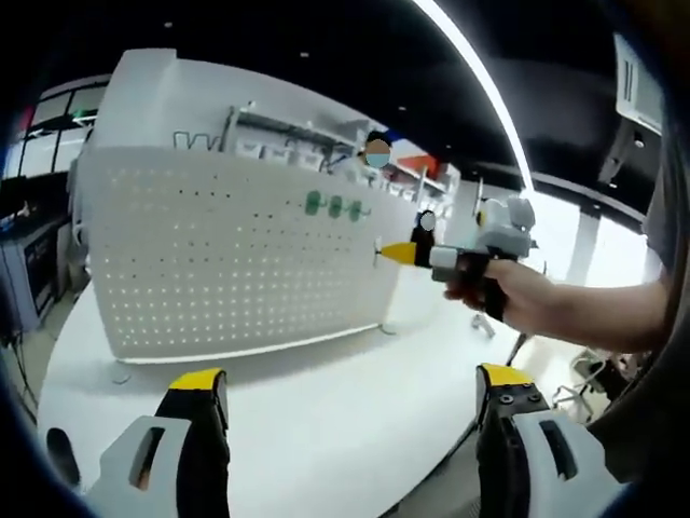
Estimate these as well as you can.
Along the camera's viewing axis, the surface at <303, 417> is 0.310 m out.
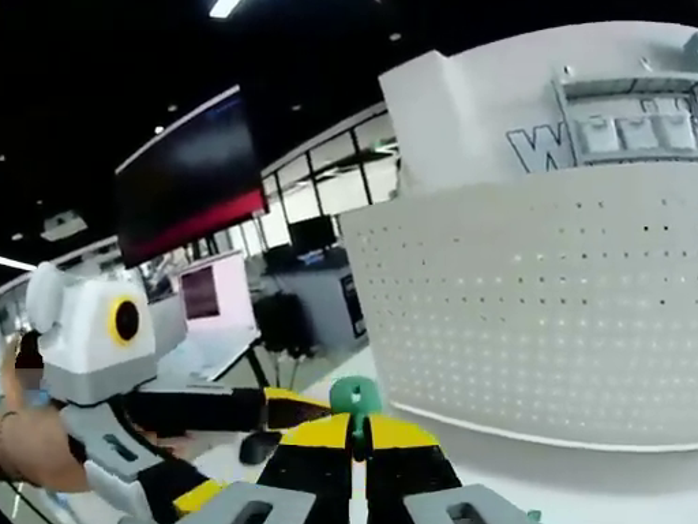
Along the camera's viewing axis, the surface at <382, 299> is 0.449 m out.
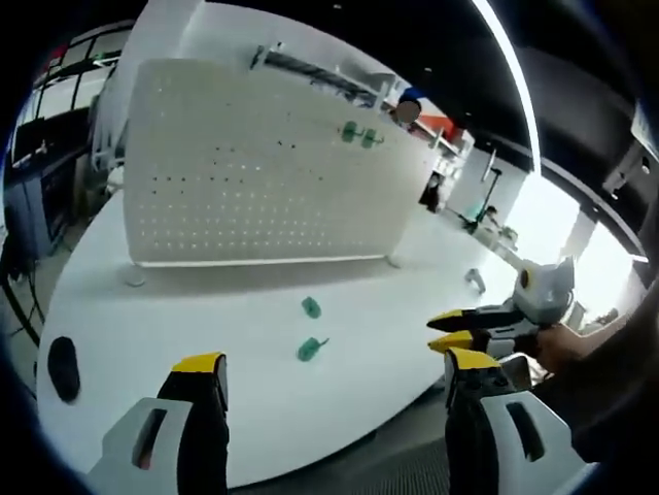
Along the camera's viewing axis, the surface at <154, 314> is 0.252 m out.
